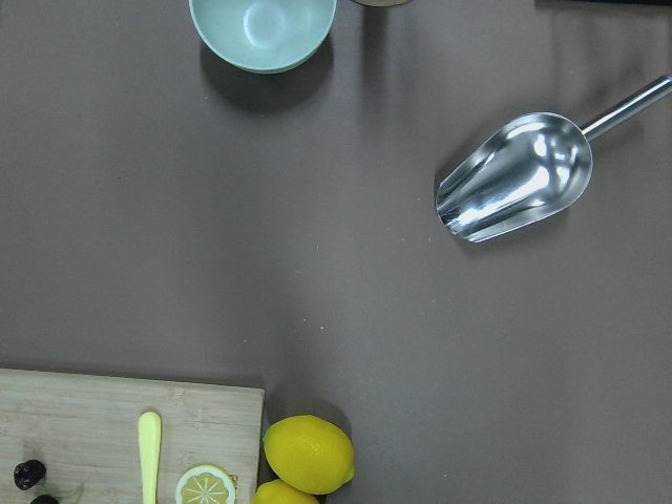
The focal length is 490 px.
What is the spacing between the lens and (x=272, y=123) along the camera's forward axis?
496 millimetres

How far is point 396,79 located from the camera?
1.629ft

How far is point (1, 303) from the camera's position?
495mm

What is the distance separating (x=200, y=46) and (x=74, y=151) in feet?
0.549

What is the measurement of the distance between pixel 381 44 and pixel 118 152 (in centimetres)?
29.1

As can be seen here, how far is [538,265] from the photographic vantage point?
497mm

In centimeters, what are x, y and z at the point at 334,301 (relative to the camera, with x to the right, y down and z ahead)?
(-0.3, 5.3, 49.7)

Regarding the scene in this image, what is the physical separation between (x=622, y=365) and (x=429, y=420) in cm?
20.5

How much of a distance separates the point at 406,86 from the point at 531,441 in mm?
386

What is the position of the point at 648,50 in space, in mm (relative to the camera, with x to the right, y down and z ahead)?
(320, -206, 497)

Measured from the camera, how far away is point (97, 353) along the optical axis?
1.626 ft

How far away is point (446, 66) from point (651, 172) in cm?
23.7

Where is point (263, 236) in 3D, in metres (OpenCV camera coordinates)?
(-0.076, -0.014, 0.496)

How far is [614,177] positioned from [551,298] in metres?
0.140

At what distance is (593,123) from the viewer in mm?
458

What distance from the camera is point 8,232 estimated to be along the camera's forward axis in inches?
19.48

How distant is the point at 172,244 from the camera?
496 mm

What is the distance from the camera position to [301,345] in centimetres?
49.7
